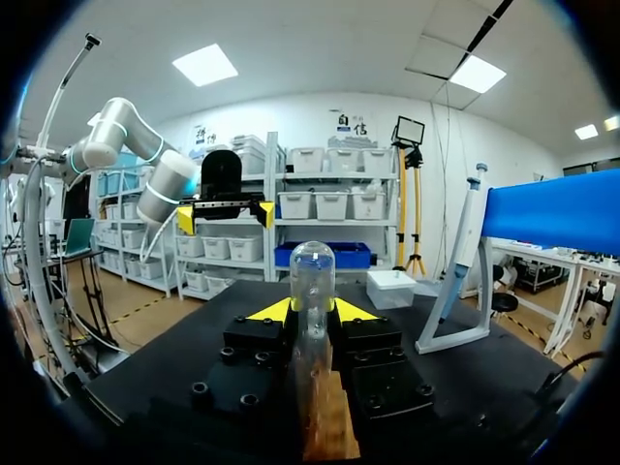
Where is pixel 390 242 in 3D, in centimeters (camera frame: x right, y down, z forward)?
(85.0, 18.1, 215.6)

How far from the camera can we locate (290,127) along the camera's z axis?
2321 millimetres

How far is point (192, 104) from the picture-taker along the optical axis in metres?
2.22

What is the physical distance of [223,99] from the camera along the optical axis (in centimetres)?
226.3

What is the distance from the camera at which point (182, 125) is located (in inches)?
96.81

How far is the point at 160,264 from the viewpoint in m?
2.29

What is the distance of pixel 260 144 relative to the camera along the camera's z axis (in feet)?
6.51

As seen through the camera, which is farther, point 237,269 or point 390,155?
point 237,269

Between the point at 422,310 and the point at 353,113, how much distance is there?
8.036 ft

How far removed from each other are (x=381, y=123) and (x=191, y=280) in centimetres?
296.6

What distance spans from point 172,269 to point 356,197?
2417 millimetres

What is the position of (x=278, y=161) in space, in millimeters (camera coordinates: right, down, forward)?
(-363, -663, 1992)

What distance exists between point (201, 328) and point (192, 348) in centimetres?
7.3

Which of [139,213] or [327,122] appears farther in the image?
[327,122]

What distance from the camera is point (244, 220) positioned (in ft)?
6.05

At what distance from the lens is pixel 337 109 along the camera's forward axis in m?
2.26
